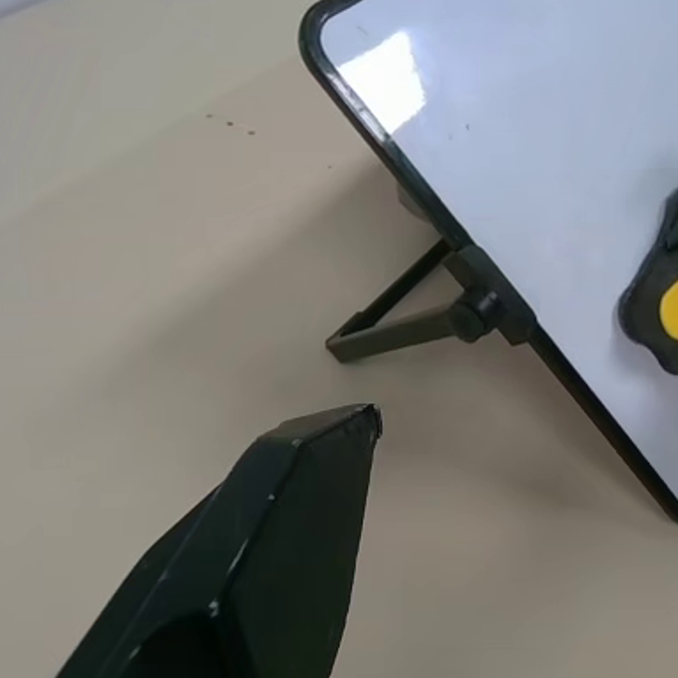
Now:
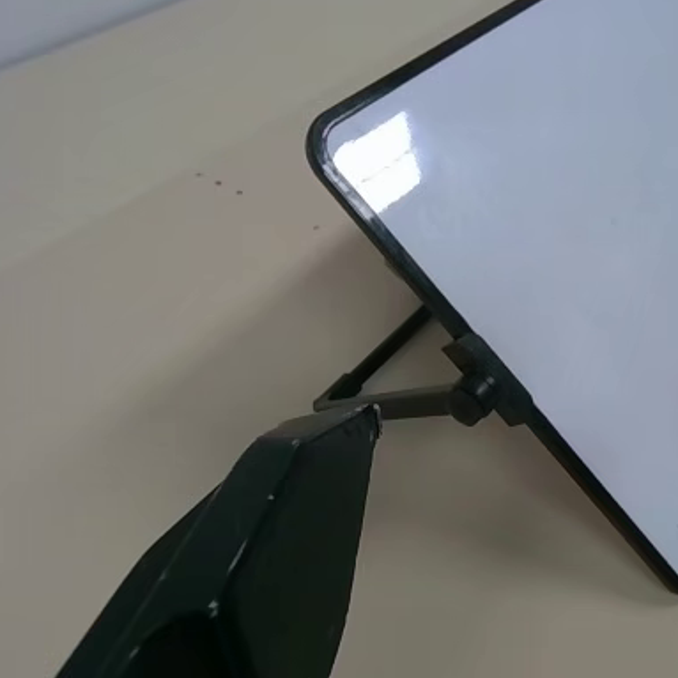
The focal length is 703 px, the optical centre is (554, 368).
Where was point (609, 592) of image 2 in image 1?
[617, 521]
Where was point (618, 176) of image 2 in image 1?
[632, 90]
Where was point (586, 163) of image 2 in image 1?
[598, 76]
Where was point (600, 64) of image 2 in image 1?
out of view
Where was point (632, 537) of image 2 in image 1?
[640, 463]
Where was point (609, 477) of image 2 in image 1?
[617, 401]
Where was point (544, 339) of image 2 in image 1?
[550, 255]
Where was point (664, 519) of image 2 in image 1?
[674, 447]
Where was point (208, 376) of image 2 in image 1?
[219, 307]
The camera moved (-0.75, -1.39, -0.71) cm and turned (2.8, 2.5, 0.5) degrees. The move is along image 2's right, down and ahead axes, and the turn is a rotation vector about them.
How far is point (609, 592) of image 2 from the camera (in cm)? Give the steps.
In image 1: (617, 521)
Lens distortion: small
With the camera's turn undone = (617, 521) rotated by (-2.8, -2.5, -0.5) degrees = (588, 556)
Parallax in y = 556 - 592 = -36 px
Pixels from centre = 556 - 368 = 188 px
Depth = (focal length × move down - pixels from centre × move ahead) / parallax = (703 × (-1.39) - 188 × (-0.71)) / (-36) = (-977.17 - (-133.48)) / (-36) = -843.69 / (-36) = 23.4 cm
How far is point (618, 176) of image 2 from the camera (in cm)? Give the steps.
In image 1: (632, 90)
Lens distortion: small
With the camera's turn undone = (632, 90) rotated by (-2.8, -2.5, -0.5) degrees = (598, 129)
Parallax in y = 129 - 176 = -47 px
Pixels from centre = 129 - 368 = -239 px
Depth = (focal length × move down - pixels from centre × move ahead) / parallax = (703 × (-1.39) - (-239) × (-0.71)) / (-47) = (-977.17 - 169.69) / (-47) = -1146.86 / (-47) = 24.4 cm
